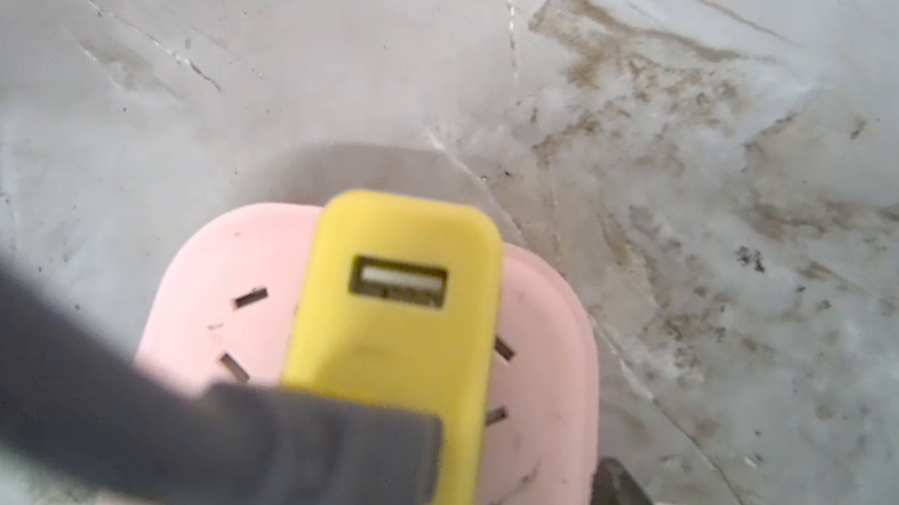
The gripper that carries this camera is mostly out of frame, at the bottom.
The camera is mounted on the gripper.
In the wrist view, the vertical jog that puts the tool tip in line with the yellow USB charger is 1.5 inches up.
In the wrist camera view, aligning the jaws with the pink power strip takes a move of 1.9 inches to the left and 0.2 inches up.
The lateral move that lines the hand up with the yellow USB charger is 0.2 inches to the left.
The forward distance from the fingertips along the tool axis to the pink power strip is 1.2 inches.
